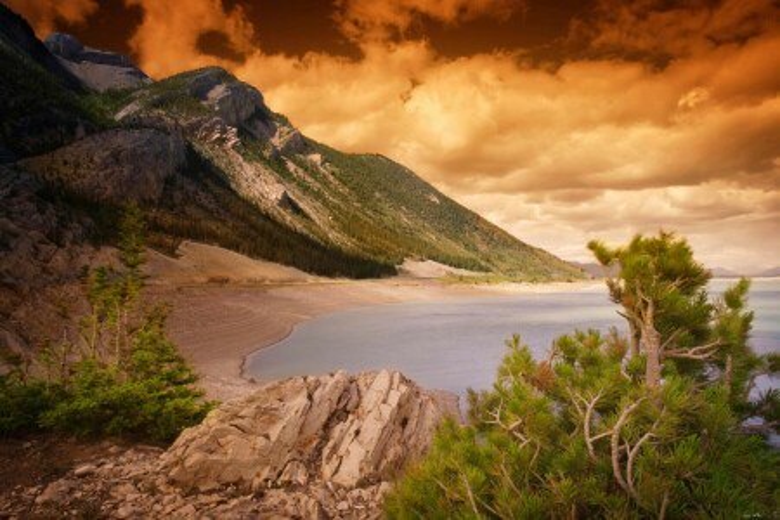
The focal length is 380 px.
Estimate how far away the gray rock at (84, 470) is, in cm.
531.6
